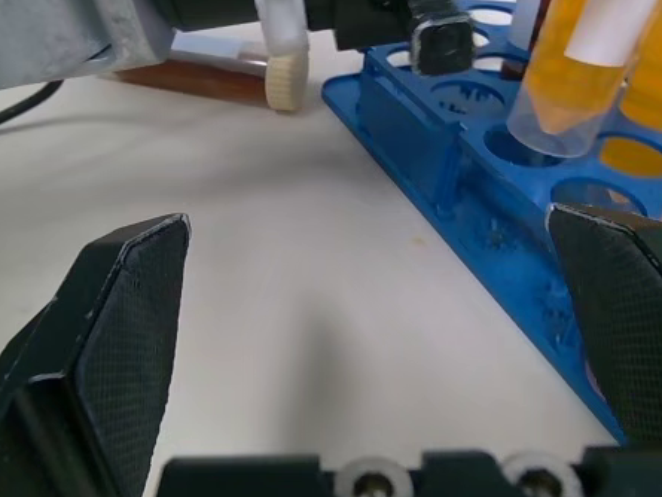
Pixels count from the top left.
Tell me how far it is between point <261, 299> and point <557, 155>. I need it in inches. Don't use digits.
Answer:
Four inches.
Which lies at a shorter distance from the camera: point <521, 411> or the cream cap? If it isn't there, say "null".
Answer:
Point <521, 411>.
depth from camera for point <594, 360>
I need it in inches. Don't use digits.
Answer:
Four inches.
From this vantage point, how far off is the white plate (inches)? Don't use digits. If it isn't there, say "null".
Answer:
null
